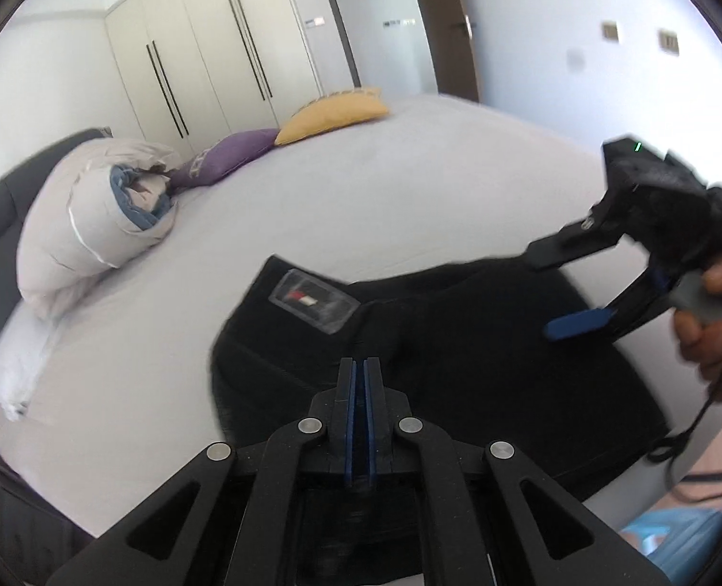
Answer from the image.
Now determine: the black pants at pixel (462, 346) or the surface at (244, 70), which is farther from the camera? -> surface at (244, 70)
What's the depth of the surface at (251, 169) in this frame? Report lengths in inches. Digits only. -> 37.2
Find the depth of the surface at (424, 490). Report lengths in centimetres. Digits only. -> 5.7
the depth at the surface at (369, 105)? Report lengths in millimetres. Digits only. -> 1012
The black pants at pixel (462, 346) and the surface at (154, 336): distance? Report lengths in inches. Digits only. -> 17.1
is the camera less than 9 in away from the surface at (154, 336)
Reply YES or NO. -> NO
